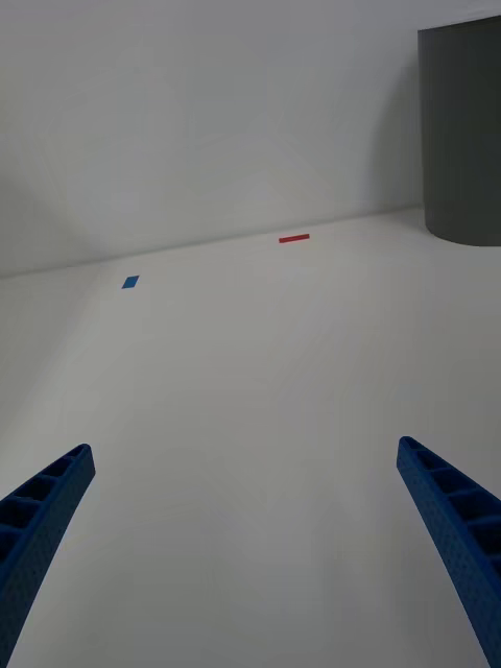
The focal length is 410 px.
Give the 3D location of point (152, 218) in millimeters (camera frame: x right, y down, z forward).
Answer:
(-146, -179, 622)

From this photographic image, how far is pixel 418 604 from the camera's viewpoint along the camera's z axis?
193mm

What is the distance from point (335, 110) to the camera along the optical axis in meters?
0.547

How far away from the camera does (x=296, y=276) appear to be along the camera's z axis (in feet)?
1.640

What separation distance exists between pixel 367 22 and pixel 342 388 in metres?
0.465

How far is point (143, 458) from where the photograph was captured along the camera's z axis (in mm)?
301

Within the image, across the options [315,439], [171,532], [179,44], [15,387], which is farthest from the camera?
[179,44]

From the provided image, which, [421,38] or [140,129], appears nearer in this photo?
[421,38]

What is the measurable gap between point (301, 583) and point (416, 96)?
0.592 metres

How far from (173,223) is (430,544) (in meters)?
0.543

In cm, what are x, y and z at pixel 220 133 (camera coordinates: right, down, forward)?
(-3.9, -27.7, 55.7)

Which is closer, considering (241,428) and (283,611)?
(283,611)

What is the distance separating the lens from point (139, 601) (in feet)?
0.711

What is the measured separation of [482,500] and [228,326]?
0.340 metres

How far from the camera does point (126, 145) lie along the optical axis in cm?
56.5

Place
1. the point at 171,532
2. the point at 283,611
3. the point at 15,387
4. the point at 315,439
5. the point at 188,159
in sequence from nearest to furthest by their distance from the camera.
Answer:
the point at 283,611 → the point at 171,532 → the point at 315,439 → the point at 15,387 → the point at 188,159

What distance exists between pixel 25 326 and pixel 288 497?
1.358 feet

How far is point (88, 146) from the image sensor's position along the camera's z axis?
56.8cm

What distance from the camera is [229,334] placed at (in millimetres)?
420

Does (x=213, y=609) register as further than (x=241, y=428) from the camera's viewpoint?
No

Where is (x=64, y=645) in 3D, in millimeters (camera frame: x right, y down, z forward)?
(-94, 157, 206)

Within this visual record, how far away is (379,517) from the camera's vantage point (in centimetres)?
23.3

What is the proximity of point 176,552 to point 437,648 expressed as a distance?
13.8 cm
